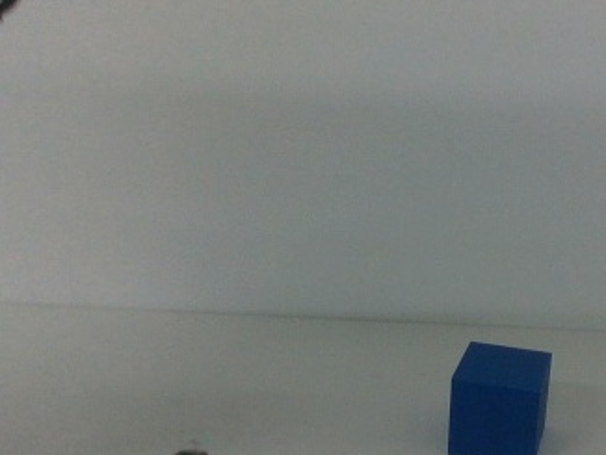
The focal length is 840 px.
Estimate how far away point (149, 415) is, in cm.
51.8
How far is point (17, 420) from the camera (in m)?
0.51
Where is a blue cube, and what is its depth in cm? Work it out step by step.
Location: (502, 374)
Endpoints: (449, 397), (545, 410)
Size in pixels = √((545 - 449)² + (410 - 397)²) = 97 px
Physical size ≈ 5.3 cm
Depth = focal length · physical size / size in pixels = 840 · 5.3 / 97 = 45.9 cm
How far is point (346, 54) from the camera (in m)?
0.59
